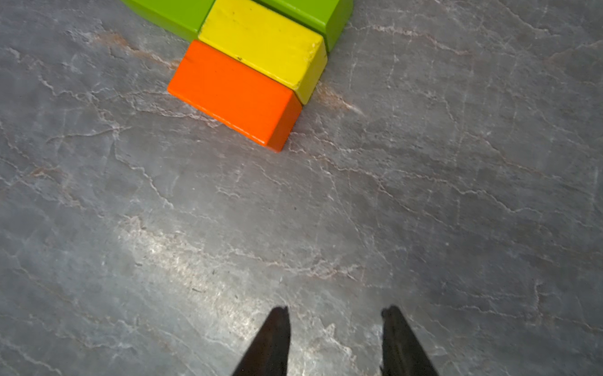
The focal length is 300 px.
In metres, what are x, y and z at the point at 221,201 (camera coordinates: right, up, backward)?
(-0.045, -0.007, -0.183)

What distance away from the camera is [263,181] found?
0.589ft

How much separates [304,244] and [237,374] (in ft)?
0.340

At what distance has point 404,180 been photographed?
0.167m

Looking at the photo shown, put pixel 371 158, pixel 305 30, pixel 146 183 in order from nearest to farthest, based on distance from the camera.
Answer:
pixel 305 30 < pixel 371 158 < pixel 146 183

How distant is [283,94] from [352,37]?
62 millimetres

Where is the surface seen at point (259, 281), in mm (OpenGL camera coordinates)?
(-22, -48, -179)

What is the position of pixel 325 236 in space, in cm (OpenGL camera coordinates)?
(1.5, -2.5, -17.3)

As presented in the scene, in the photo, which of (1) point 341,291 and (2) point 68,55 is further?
(2) point 68,55

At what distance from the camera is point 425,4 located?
168 millimetres

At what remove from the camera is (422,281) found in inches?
6.49

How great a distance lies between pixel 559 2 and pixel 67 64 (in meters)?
0.306

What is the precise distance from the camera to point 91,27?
200 mm

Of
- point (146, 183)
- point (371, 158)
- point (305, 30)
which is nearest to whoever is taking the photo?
point (305, 30)

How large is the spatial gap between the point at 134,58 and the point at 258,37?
0.307 feet

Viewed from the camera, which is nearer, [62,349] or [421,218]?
[421,218]

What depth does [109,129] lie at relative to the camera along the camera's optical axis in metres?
0.196

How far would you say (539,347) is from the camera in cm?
15.5

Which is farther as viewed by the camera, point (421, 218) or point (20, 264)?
point (20, 264)

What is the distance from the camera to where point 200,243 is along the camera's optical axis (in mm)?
185

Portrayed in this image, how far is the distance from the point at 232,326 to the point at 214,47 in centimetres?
14.1

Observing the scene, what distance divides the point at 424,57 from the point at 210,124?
0.436 ft

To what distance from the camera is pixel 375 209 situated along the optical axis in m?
0.169
